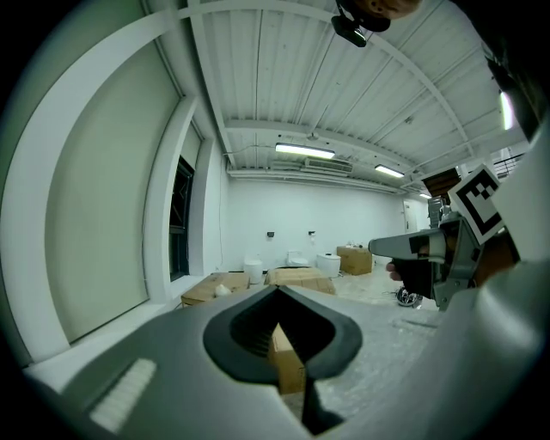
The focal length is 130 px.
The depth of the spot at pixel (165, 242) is 0.86 m.
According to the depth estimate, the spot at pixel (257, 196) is 3.22 m from the camera.
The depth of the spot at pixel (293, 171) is 2.97 m.
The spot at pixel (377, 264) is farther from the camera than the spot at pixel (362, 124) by 1.57 m.
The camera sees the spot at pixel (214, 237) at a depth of 2.03 m.
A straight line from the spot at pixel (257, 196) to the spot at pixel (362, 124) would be 2.69 m long.
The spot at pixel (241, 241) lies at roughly 3.03 m from the camera.
